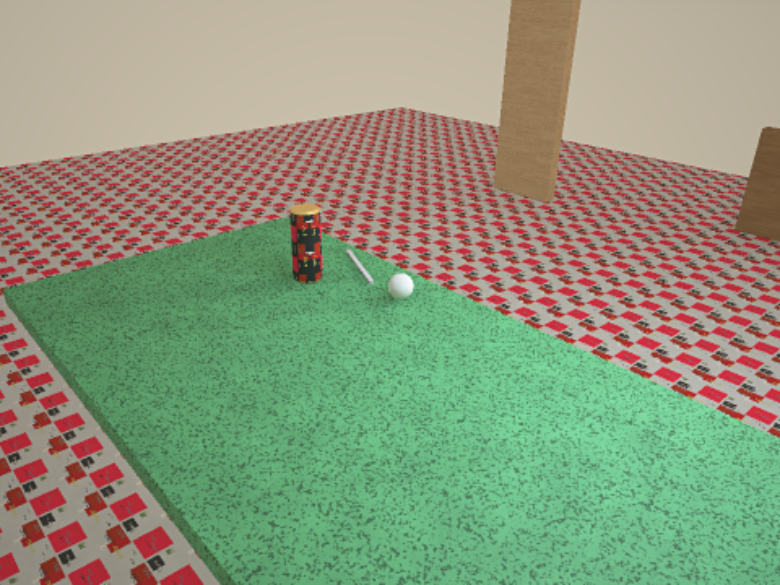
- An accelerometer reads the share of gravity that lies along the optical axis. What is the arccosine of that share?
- 64°
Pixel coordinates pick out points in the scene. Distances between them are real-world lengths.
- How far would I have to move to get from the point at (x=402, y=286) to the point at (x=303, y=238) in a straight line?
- 190mm
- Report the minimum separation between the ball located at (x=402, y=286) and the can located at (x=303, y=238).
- 131mm
